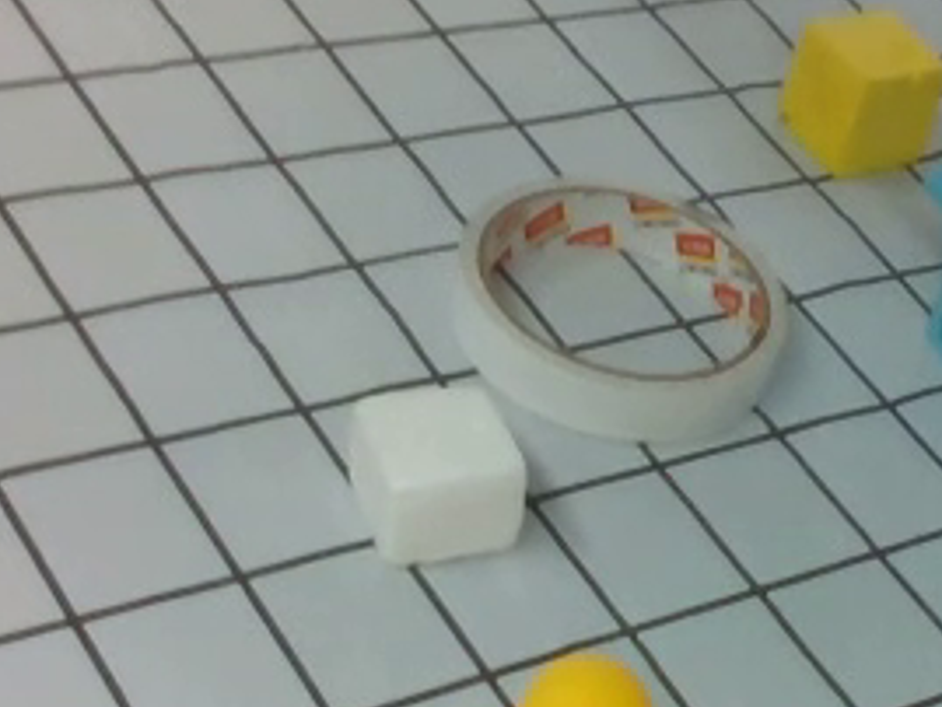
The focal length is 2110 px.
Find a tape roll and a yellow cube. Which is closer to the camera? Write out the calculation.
Tape roll: at (576, 393), depth ≈ 56.2 cm
Yellow cube: at (866, 82), depth ≈ 65.7 cm
Compare the depths: 56.2 < 65.7
Closer to the camera: tape roll
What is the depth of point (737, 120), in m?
0.694
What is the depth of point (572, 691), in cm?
44.6
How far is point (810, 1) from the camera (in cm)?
75.8
